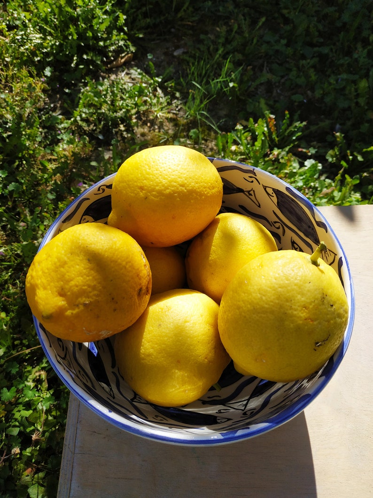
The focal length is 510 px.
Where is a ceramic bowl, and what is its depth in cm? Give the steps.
Pixel: (237, 390)
Endpoints: (123, 427), (307, 201)
Size in the image = √((307 − 123)² + (427 − 201)²) = 291 px
Physical size ≈ 19.0 cm
Distance from the camera = focal length × physical size / size in the image = 510 × 19.0 / 291 = 33.3 cm
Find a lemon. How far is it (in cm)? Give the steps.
Pixel: (283, 315)
Endpoints: (239, 371), (325, 263)
Size in the image = √((325 − 239)² + (371 − 263)²) = 138 px
Physical size ≈ 8.1 cm
Distance from the camera = focal length × physical size / size in the image = 510 × 8.1 / 138 = 29.9 cm
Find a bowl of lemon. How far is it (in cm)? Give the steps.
Pixel: (192, 300)
Endpoints: (28, 270), (352, 327)
Size in the image = √((352 − 28)² + (327 − 270)²) = 329 px
Physical size ≈ 20.9 cm
Distance from the camera = focal length × physical size / size in the image = 510 × 20.9 / 329 = 32.4 cm
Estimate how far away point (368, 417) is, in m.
0.366
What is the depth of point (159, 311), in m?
0.334
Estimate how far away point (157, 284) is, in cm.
37.2
